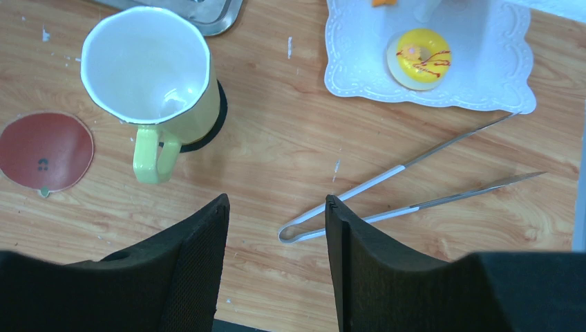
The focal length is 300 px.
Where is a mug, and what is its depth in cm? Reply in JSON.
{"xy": [147, 62], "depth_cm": 24.4}
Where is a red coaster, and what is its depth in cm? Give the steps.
Location: (45, 141)
Edges: (46, 111), (46, 194)
Size in pixels = 194 - 111 = 83 px
Actual size ≈ 8.3 cm
Depth = focal length × actual size / size in pixels = 300 × 8.3 / 83 = 30.0 cm
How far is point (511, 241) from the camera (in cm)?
33.3
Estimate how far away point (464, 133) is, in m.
0.343
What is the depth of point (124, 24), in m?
0.202
